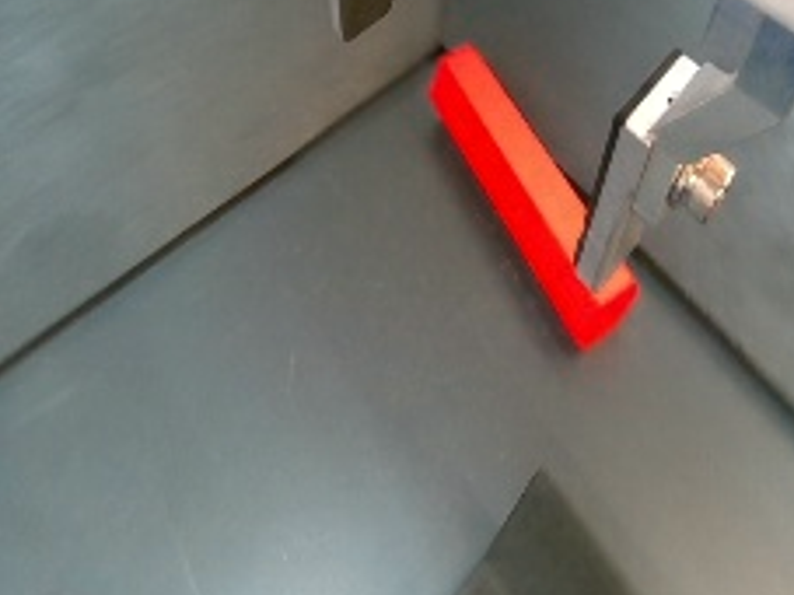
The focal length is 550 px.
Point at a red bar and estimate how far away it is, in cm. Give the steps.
Location: (519, 180)
Edge pixels: (497, 212), (563, 173)
Apparent span = √((563 - 497)² + (212 - 173)²) = 77 px
Physical span ≈ 3.9 cm
Depth = focal length × physical span / apparent span = 550 × 3.9 / 77 = 27.9 cm
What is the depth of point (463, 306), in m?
0.297
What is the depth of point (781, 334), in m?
0.264
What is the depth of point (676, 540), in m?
0.242
